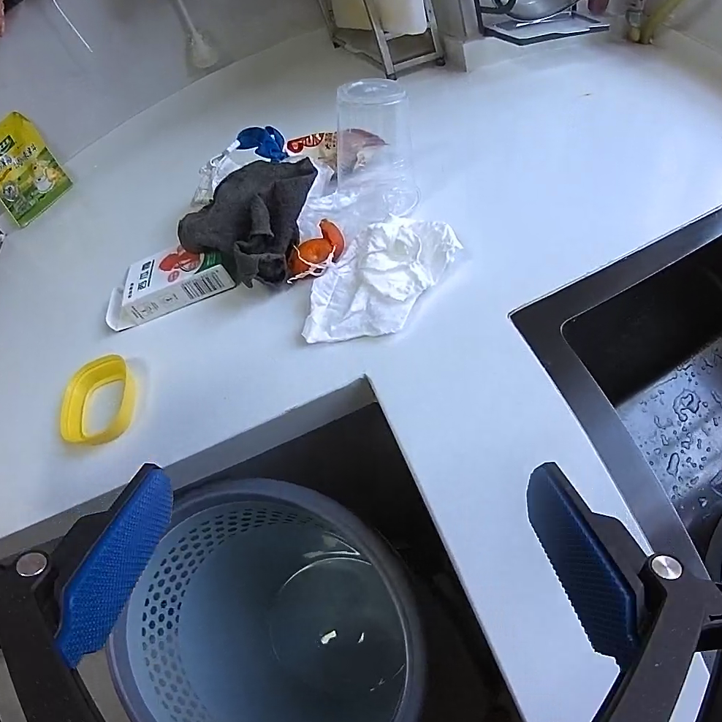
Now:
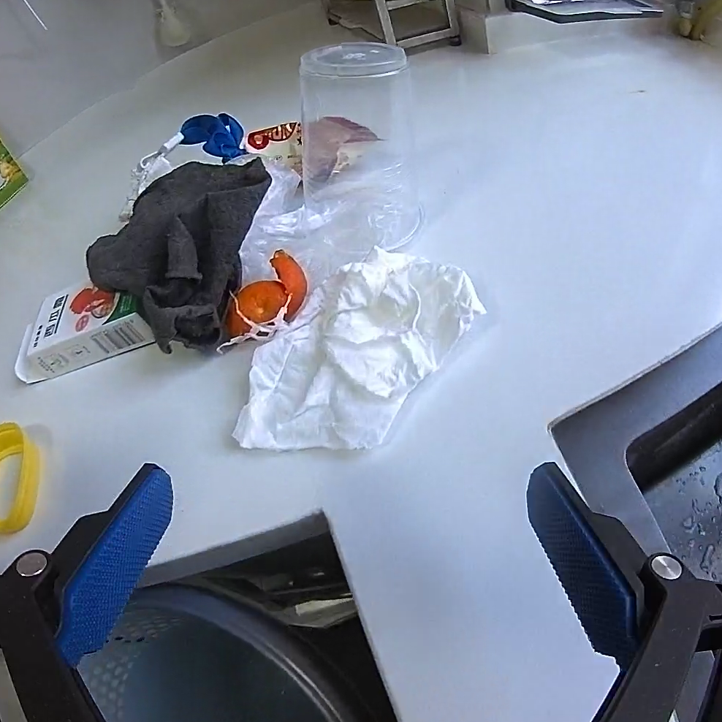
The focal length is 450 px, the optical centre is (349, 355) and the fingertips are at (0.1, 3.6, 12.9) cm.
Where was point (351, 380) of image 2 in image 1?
[380, 293]
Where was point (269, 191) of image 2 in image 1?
[315, 179]
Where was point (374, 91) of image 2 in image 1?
[385, 112]
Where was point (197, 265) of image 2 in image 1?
[270, 228]
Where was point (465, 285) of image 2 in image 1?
[449, 232]
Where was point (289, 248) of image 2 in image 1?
[329, 218]
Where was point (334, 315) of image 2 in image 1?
[366, 255]
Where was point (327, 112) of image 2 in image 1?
[352, 126]
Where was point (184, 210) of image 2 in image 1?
[259, 191]
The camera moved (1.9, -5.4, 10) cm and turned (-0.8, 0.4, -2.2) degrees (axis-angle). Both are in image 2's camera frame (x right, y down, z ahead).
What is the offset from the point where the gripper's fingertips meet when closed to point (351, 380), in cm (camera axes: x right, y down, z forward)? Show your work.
Match in image 1: (380, 293)
Lens distortion: small
With the camera's turn undone = (380, 293) rotated by (0.8, -0.4, 2.2) degrees = (379, 288)
Parallax in y = 288 - 380 = -92 px
Pixels from centre = 288 - 355 = -67 px
Depth = (focal length · move down - pixels from centre · move ahead) / parallax = (450 · (-5.4) - (-67) · 10) / (-92) = (-2430 - (-670)) / (-92) = -1760 / (-92) = 19.1 cm
Right of the camera = (x - centre x) · depth / focal length = (351 - 349) · 19.1 / 450 = 0.1 cm
Down from the camera = (y - centre y) · depth / focal length = (380 - 355) · 19.1 / 450 = 1.1 cm
Offset = (right, down, depth) - fingertips = (0.1, 1.1, 19.1) - (0.1, 3.6, 12.9) = (0.0, -2.5, 6.2) cm
Would the fingertips close on that exact spot? no
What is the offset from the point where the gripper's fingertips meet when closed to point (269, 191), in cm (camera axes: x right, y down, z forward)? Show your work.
Match in image 1: (315, 179)
Lens distortion: small
With the camera's turn undone = (315, 179) rotated by (0.8, -0.4, 2.2) degrees = (319, 170)
Parallax in x = 319 - 269 = 50 px
Pixels from centre = 319 - 349 = -30 px
Depth = (focal length · move right - pixels from centre · move ahead) / parallax = (450 · 1.9 - (-30) · 10) / 50 = (855 - (-300)) / 50 = 1155 / 50 = 23.1 cm
Right of the camera ≈ -4.4 cm
Down from the camera ≈ -9.0 cm
Offset = (right, down, depth) - fingertips = (-4.4, -9.0, 23.1) - (0.1, 3.6, 12.9) = (-4.5, -12.6, 10.2) cm
Would the fingertips close on that exact spot? no
